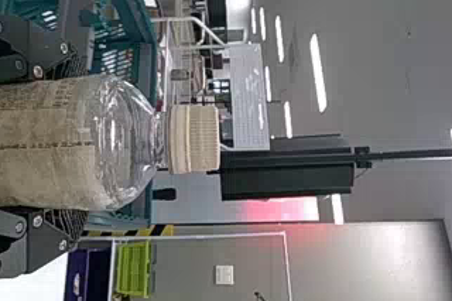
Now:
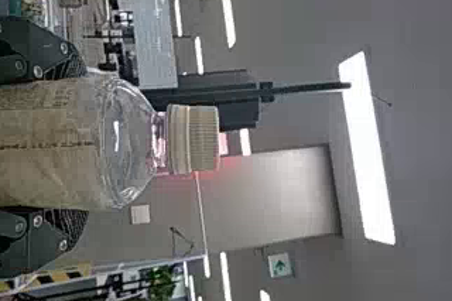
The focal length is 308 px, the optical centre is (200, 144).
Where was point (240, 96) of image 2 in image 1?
[332, 161]
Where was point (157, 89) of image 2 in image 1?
[247, 151]
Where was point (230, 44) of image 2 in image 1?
[322, 108]
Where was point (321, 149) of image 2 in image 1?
[434, 224]
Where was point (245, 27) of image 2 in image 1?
[337, 92]
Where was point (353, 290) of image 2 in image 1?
out of view
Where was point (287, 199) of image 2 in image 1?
[391, 280]
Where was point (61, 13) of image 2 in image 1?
[171, 85]
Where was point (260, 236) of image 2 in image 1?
out of view
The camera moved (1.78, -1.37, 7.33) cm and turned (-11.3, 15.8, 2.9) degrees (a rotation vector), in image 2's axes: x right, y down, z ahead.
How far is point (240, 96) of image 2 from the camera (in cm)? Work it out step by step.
In image 1: (332, 161)
Lens distortion: small
Corrected for the turn = (332, 161) rotated by (11.3, -15.8, -2.9) degrees = (240, 96)
Parallax in x = 240 - 240 = 0 px, too small to triangulate
Depth: about 159.5 cm
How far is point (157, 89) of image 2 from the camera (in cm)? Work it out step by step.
In image 1: (247, 151)
Lens distortion: small
Corrected for the turn = (247, 151) rotated by (11.3, -15.8, -2.9) degrees = (160, 89)
Parallax in x = 160 - 157 = 3 px, too small to triangulate
Depth: about 156.7 cm
